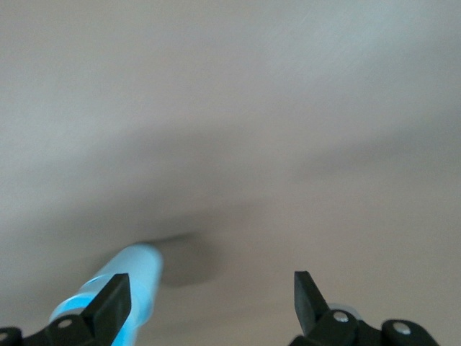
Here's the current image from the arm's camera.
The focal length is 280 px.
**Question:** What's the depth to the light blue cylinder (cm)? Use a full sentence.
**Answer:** The light blue cylinder appears at a camera distance of 32.9 cm.

